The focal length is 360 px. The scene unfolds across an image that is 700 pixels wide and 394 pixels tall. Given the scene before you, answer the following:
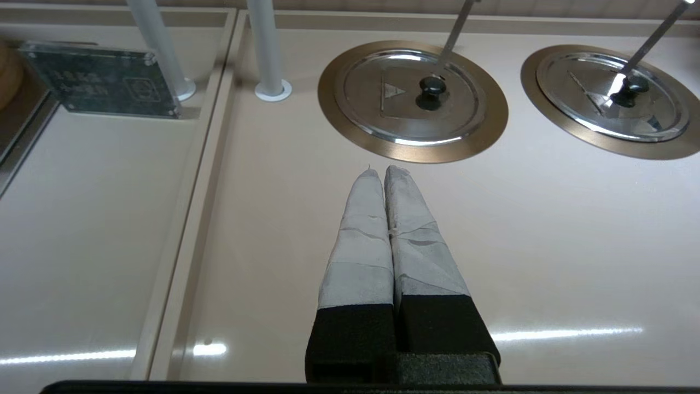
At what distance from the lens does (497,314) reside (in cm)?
36.9

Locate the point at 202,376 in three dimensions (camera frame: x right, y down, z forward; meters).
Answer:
(-0.133, 0.156, 0.315)

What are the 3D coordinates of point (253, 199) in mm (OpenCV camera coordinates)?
(-119, -3, 432)

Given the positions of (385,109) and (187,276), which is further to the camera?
(385,109)

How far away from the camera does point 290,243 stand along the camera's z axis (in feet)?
1.32

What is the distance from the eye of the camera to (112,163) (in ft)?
1.49

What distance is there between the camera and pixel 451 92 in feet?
1.88

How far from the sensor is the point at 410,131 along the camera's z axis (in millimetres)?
512

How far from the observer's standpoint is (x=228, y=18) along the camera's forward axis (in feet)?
2.03

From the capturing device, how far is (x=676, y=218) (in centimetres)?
45.8

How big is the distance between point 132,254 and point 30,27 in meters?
0.53

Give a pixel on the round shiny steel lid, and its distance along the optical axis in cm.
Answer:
[412,93], 56.8 cm

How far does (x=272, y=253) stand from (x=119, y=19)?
0.55 m

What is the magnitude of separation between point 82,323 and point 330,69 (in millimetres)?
480

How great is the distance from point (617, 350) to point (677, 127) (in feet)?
1.34

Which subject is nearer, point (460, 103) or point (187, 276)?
point (187, 276)

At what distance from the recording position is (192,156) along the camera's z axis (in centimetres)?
42.4

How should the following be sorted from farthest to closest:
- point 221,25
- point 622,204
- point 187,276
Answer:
point 221,25
point 622,204
point 187,276
